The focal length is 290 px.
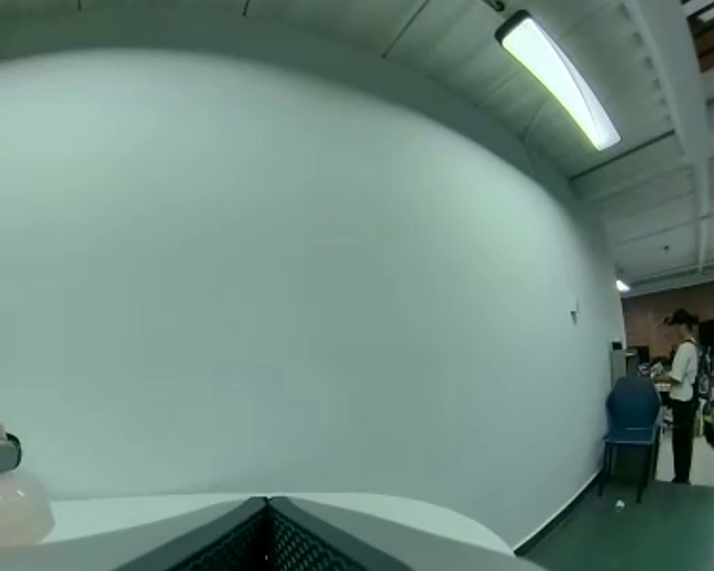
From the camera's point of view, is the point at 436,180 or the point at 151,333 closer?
the point at 151,333

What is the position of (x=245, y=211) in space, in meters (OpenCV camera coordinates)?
(-0.286, -0.209, 0.748)

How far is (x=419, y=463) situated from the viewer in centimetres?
80.4

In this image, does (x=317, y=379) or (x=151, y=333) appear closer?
(x=151, y=333)

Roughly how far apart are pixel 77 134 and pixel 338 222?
0.806m

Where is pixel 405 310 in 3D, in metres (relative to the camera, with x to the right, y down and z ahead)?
(0.153, 0.075, 0.937)

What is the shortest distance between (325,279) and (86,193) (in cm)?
67.1

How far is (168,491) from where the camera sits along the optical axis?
0.422 metres

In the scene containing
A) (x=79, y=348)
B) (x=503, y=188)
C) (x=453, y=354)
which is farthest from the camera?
(x=503, y=188)

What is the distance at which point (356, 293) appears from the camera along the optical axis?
85.1cm

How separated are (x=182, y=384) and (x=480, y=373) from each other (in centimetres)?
100.9

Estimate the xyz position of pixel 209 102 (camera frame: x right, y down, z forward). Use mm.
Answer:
(-420, -610, 813)

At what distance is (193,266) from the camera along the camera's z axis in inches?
24.61

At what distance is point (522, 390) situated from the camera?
1.207m

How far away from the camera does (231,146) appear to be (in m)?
0.797

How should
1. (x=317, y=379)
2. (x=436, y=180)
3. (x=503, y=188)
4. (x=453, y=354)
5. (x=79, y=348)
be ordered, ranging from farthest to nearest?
(x=503, y=188)
(x=436, y=180)
(x=453, y=354)
(x=317, y=379)
(x=79, y=348)

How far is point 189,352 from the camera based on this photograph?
0.554 metres

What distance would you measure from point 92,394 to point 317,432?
0.546 metres

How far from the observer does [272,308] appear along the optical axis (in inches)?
27.47

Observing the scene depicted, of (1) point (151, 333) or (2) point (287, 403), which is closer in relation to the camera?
(1) point (151, 333)

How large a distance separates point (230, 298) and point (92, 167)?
528 millimetres

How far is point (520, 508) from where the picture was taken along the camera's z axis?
106.0cm

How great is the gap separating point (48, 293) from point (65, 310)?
0.209ft
